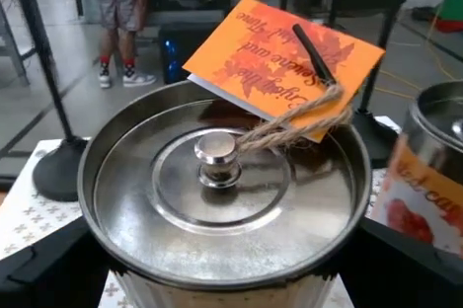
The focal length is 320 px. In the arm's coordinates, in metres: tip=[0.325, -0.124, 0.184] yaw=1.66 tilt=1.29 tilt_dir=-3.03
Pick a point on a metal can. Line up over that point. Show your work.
Metal can: at (443, 202)
Going straight down, the gripper lands at: (226, 220)
Offset right in the image ~ 0.078 m
Offset up in the image ~ 0.005 m
Image right, in the arm's axes = (cos(yaw), sin(yaw)) = (cos(1.66), sin(1.66)) = (-0.089, 0.996)
Image up, in the arm's axes = (-sin(yaw), cos(yaw)) = (-0.996, -0.089)
Move = offset right * image right + offset up * image up = 0.078 * (-0.089, 0.996) + 0.005 * (-0.996, -0.089) = (-0.012, 0.077) m
New position = tip + move = (0.325, -0.124) + (-0.012, 0.077) = (0.313, -0.047) m
Length of the move = sqrt((-0.012)**2 + 0.077**2) = 0.078 m
Lined up already (within 0.02 m)? 0.078 >= 0.02, so no
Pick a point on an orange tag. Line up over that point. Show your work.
Orange tag: at (250, 64)
Going straight down, the gripper lands at: (226, 220)
Offset right in the image ~ 0.010 m
Offset up in the image ~ 0.025 m
Image right, in the arm's axes = (cos(yaw), sin(yaw)) = (cos(1.66), sin(1.66)) = (-0.089, 0.996)
Image up, in the arm's axes = (-sin(yaw), cos(yaw)) = (-0.996, -0.089)
Move = offset right * image right + offset up * image up = 0.010 * (-0.089, 0.996) + 0.025 * (-0.996, -0.089) = (-0.026, 0.008) m
New position = tip + move = (0.325, -0.124) + (-0.026, 0.008) = (0.299, -0.116) m
Length of the move = sqrt((-0.026)**2 + 0.008**2) = 0.027 m
Lined up already (within 0.02 m)? 0.027 >= 0.02, so no
